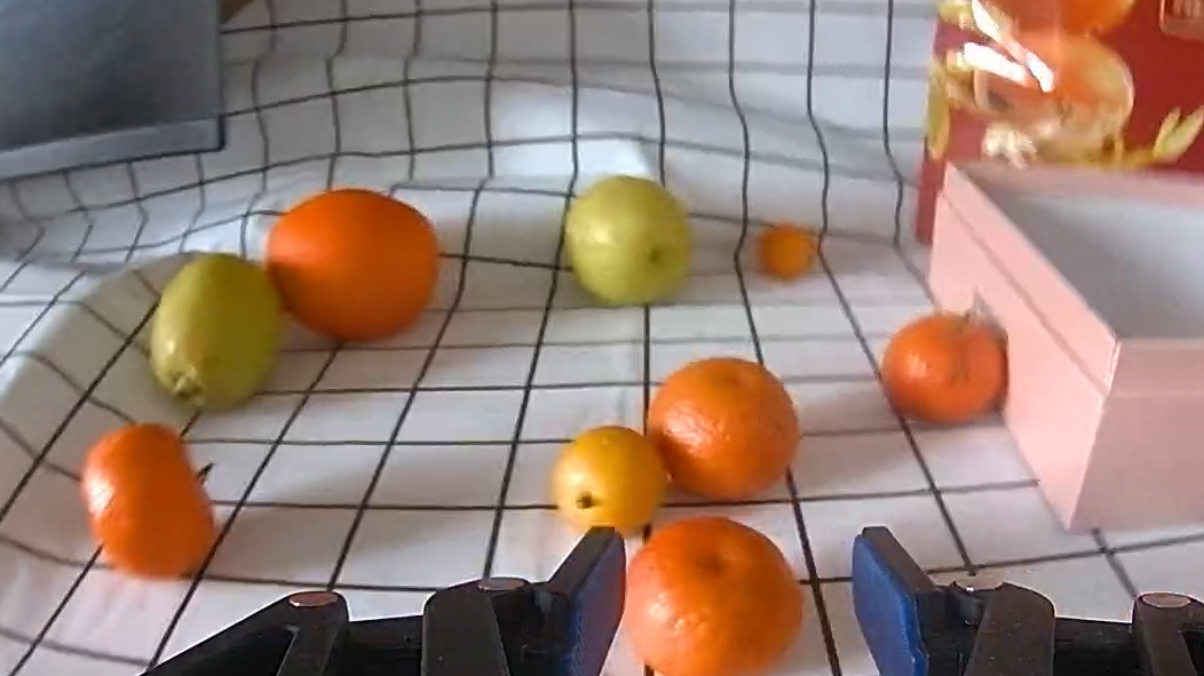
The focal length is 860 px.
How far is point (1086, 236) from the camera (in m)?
0.41
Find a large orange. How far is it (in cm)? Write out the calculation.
Position in the image: (719, 423)
Edges: (692, 364), (759, 492)
Apparent size = sqrt((759 - 692)^2 + (492 - 364)^2) = 144 px
Physical size ≈ 4.5 cm
Distance = focal length * physical size / apparent size = 860 * 4.5 / 144 = 26.9 cm
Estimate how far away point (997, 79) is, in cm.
43.0
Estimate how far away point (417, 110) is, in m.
0.44
